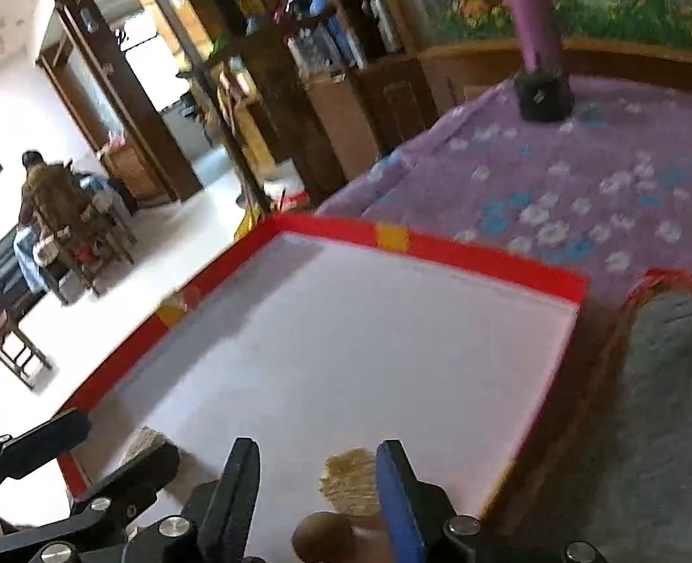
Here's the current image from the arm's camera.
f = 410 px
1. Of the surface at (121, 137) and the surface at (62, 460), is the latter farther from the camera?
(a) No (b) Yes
(a) No
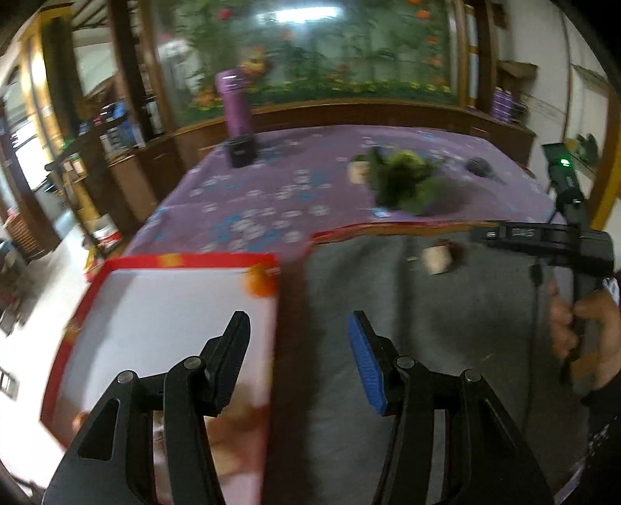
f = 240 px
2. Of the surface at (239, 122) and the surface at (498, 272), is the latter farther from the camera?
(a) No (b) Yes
(a) No
